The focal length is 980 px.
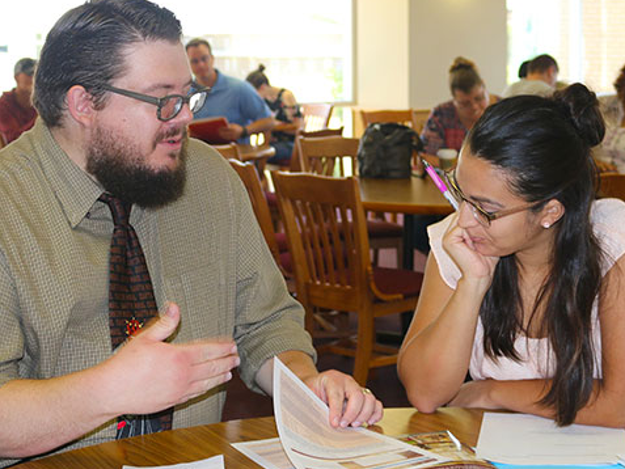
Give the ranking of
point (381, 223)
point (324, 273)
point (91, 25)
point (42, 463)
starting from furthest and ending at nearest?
point (381, 223) → point (324, 273) → point (91, 25) → point (42, 463)

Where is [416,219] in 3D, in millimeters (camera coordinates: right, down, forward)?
(525, -76, 4960)

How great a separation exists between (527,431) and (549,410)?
10cm

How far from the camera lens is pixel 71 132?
172 cm

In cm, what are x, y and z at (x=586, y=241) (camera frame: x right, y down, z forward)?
(50, 1, 178)

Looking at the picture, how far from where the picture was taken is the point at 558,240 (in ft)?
5.93

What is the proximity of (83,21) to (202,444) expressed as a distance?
72 cm

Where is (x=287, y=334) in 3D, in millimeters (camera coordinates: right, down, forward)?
(-48, 192, 1882)

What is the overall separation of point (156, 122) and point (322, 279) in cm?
217

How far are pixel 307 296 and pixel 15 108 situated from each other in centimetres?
412

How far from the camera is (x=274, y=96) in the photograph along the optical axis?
8.20 metres

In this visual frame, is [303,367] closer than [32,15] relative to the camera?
Yes

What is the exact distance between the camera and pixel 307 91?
9.96 metres

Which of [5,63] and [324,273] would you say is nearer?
[324,273]

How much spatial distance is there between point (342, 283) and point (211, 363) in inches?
93.5

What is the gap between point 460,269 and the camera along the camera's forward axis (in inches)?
69.4

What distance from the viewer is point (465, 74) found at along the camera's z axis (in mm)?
5828

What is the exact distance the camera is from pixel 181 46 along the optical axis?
1.74m

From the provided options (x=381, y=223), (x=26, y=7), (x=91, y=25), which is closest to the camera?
(x=91, y=25)

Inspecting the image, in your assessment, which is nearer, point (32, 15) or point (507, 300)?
point (507, 300)

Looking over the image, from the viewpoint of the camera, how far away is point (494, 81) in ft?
32.8

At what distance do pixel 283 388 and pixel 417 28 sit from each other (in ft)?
27.6

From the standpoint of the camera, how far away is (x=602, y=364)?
1.75m
